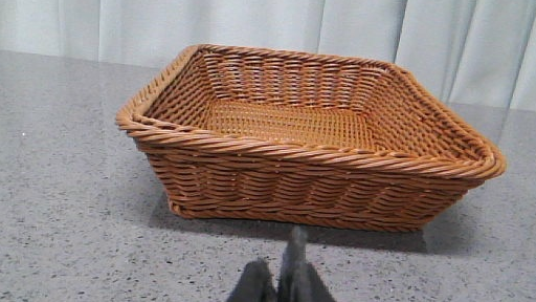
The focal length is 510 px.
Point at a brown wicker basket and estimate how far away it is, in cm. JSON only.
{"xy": [305, 168], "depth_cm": 29.8}
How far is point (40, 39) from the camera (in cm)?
75.2
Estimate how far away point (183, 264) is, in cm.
29.1
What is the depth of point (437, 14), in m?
0.733
